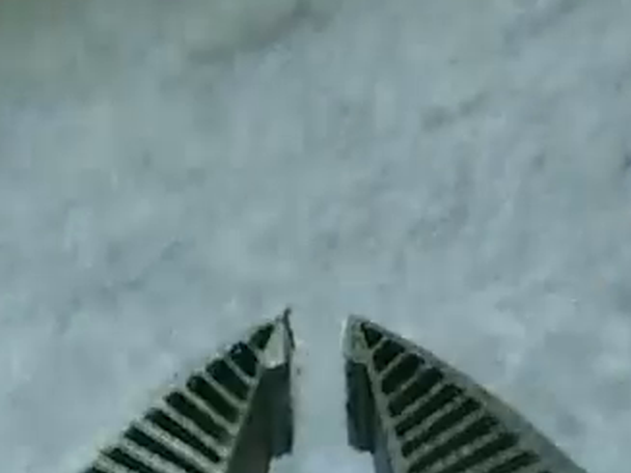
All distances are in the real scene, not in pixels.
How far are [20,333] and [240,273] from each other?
0.074 meters

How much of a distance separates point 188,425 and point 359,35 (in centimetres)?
18.6

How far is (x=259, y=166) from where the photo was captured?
256 millimetres

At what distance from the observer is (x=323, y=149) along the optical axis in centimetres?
24.9

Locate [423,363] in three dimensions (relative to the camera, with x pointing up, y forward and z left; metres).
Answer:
(-0.017, 0.116, -0.014)

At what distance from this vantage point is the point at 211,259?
246mm

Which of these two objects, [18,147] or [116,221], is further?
[18,147]

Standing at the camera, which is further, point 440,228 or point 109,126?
point 109,126

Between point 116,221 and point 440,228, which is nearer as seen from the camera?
point 440,228

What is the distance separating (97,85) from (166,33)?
0.031 metres

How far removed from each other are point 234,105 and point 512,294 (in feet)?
0.381

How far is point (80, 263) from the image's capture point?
0.878ft

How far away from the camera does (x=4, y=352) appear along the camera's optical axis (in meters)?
0.262

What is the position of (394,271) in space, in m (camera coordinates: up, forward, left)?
(-0.009, 0.219, -0.020)

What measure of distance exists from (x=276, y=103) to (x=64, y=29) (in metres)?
0.117

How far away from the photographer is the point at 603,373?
184 millimetres

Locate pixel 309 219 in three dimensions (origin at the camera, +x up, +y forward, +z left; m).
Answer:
(0.005, 0.238, 0.002)

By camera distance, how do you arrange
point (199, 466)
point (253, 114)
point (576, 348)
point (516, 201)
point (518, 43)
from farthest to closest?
point (253, 114) → point (518, 43) → point (516, 201) → point (576, 348) → point (199, 466)

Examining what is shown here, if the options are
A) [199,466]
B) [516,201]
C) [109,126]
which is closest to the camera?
[199,466]

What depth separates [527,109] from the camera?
0.744 feet

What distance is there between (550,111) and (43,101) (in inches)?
7.36

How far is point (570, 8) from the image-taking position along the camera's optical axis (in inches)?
9.35

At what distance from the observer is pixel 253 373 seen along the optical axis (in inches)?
4.69
